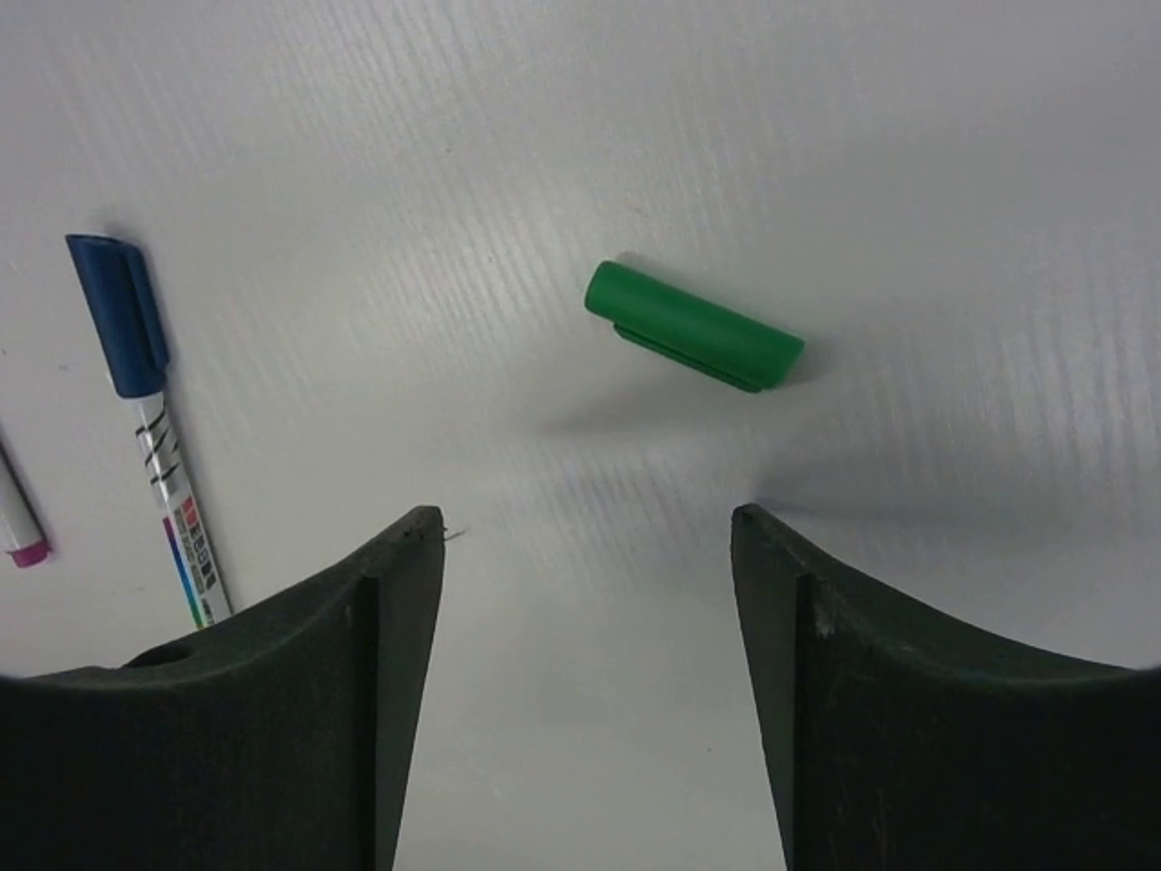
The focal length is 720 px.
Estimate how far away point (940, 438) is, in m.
0.14
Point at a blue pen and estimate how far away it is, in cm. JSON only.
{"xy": [111, 267], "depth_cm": 17.4}
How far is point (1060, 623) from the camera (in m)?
0.14
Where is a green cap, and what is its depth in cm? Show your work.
Location: (699, 334)
Opposite edges: (589, 289), (787, 370)
Apparent span = √((787 − 589)² + (370 − 289)²) = 214 px
Actual span ≈ 4.1 cm
Depth = focal length × actual span / apparent span = 720 × 4.1 / 214 = 13.8 cm
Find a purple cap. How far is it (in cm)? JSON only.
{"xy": [26, 557], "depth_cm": 23.5}
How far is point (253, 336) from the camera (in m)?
0.18
